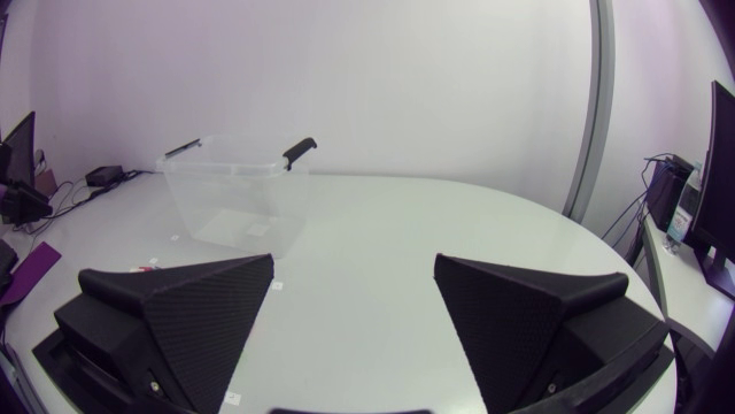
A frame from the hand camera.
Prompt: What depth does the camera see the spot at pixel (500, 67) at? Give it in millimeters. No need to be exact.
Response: Approximately 611 mm

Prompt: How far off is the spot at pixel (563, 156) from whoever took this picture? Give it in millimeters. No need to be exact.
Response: Approximately 696 mm

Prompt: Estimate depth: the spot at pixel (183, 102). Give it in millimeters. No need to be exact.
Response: Approximately 717 mm

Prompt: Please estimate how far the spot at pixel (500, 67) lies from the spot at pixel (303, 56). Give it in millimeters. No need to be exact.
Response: Approximately 565 mm

